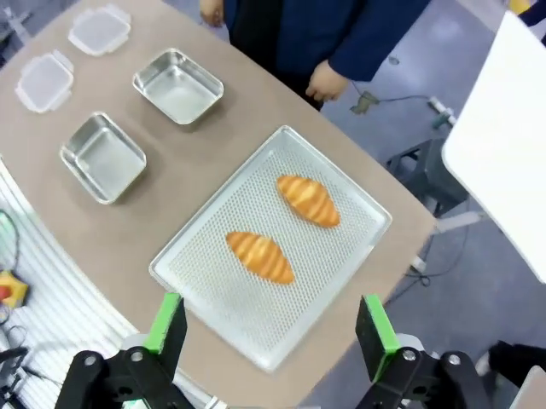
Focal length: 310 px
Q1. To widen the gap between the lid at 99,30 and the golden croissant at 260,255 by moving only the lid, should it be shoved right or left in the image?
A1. Left

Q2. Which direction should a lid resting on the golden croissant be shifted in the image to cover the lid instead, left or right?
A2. Left

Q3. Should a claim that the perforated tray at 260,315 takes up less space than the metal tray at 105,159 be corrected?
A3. Yes

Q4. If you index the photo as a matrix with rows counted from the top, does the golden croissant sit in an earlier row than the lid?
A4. No

